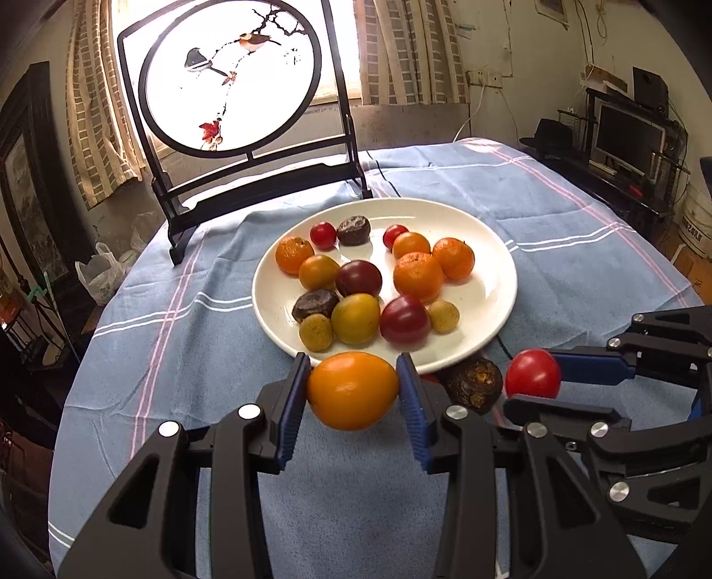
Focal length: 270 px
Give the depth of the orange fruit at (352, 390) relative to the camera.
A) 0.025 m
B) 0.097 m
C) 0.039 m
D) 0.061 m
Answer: B) 0.097 m
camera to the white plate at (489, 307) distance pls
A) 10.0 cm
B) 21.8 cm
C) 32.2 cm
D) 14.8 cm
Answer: B) 21.8 cm
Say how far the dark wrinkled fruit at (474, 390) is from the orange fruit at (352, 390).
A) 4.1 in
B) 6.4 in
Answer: A) 4.1 in
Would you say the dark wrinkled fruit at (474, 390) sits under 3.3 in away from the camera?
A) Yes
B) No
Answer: B) No
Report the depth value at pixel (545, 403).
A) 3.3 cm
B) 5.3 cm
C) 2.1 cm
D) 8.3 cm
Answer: D) 8.3 cm
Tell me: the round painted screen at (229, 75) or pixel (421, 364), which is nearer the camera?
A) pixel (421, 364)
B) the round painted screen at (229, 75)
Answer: A) pixel (421, 364)
